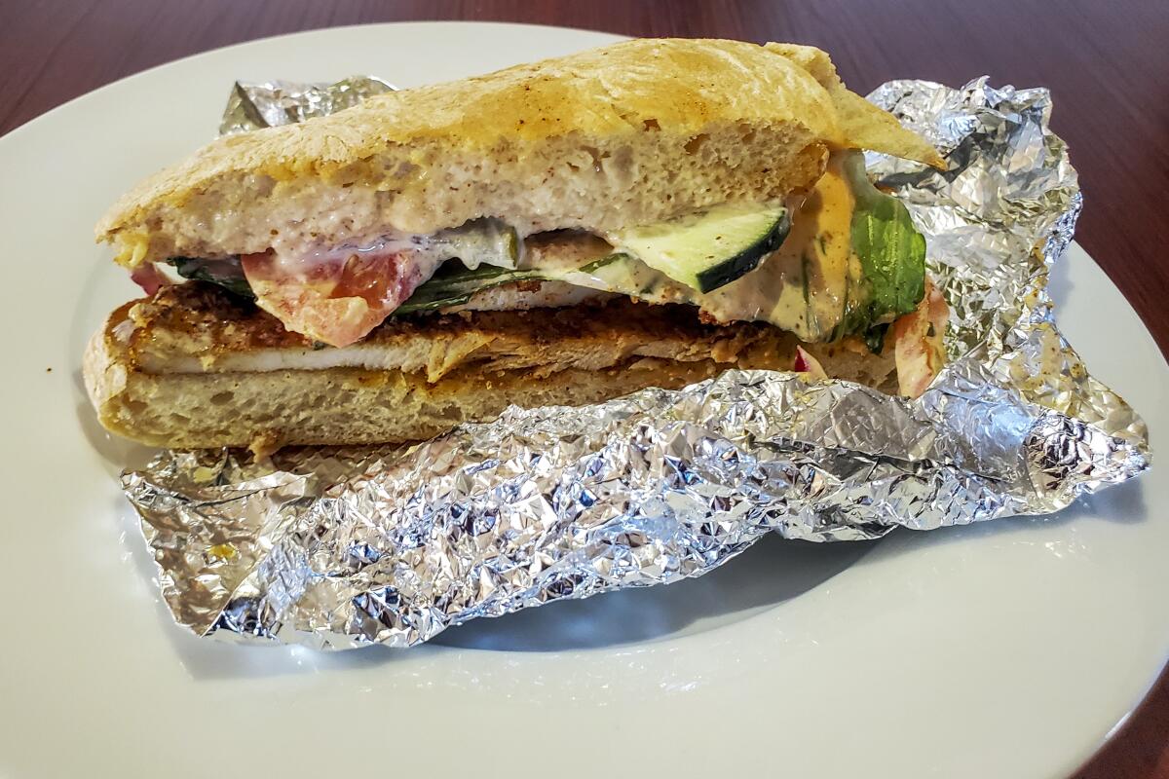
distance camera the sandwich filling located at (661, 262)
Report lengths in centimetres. 23.0 centimetres
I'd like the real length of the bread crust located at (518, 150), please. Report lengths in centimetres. 17.4 centimetres
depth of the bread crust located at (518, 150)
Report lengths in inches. 8.6 inches
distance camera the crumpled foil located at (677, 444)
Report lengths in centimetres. 21.0 centimetres
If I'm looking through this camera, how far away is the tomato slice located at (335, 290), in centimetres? 22.9 centimetres
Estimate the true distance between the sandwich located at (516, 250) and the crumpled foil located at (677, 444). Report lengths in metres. 0.061 metres
